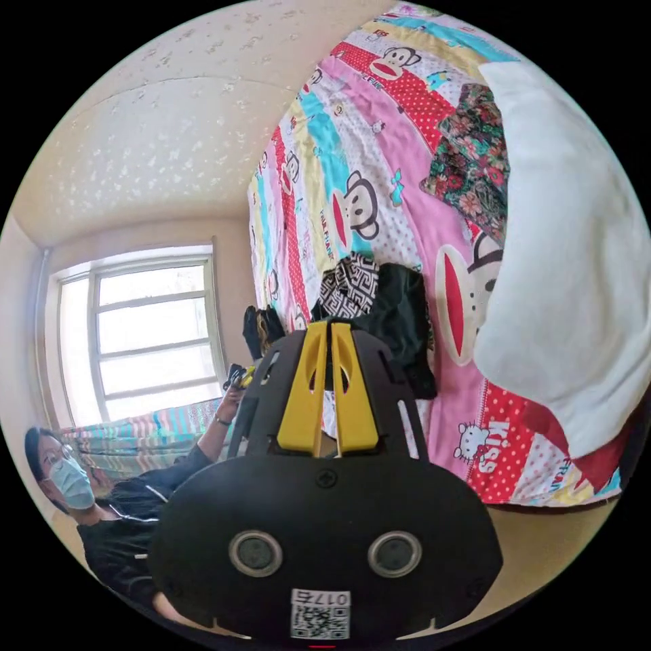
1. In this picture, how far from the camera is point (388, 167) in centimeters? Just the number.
31.1
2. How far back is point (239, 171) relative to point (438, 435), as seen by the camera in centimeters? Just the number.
69.1
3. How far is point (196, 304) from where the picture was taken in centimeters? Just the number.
153.9
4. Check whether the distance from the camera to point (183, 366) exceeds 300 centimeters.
no
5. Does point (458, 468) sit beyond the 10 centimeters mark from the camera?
yes
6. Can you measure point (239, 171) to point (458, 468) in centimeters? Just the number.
186.5
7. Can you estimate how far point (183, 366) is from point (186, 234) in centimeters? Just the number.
118.8
